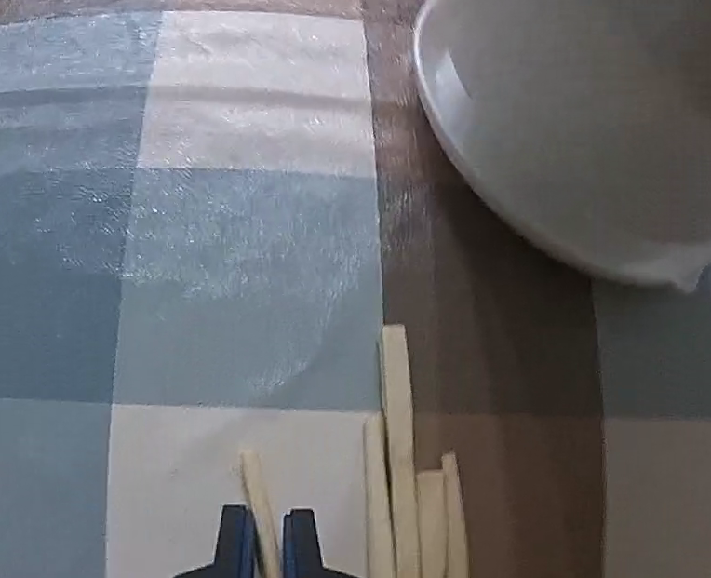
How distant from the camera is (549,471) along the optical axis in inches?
5.15

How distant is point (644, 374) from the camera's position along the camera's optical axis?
145 millimetres

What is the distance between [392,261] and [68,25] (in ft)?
0.408

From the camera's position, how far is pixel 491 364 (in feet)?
0.452

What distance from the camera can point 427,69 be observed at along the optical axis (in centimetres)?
15.7

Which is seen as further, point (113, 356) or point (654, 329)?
point (654, 329)

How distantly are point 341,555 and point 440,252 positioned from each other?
0.077 metres

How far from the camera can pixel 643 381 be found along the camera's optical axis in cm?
14.4

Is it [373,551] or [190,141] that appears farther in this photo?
[190,141]

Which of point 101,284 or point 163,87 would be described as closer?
point 101,284

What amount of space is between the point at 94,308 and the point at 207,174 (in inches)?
1.74

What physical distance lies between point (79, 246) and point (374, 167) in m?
0.078

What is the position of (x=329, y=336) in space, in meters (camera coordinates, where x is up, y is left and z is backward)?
(-0.011, 0.006, -0.132)

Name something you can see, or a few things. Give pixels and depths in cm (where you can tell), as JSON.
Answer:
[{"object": "single wooden chopstick", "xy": [255, 487], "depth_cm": 11.6}, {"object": "checked tablecloth", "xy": [78, 236], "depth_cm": 12.8}, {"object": "holder", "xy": [683, 32]}]

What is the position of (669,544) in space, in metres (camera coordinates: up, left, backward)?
(-0.065, -0.091, -0.131)

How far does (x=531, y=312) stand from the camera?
14.5 centimetres

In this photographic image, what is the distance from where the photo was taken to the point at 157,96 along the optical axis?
0.147 metres

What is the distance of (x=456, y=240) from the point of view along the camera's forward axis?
0.487 ft
